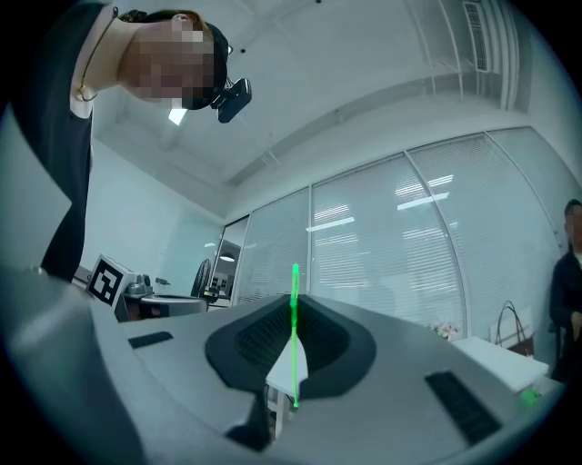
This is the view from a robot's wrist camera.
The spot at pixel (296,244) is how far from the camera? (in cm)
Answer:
131.1 centimeters or so.
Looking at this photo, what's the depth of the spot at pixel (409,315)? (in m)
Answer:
The camera is 0.589 meters from the spot at pixel (409,315).
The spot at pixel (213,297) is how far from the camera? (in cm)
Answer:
The depth is 124.9 centimeters.
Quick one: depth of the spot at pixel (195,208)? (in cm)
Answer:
It's 217.9 centimeters away.
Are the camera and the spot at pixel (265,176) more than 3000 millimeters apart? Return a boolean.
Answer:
False
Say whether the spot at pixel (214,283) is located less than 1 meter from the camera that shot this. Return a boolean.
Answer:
False
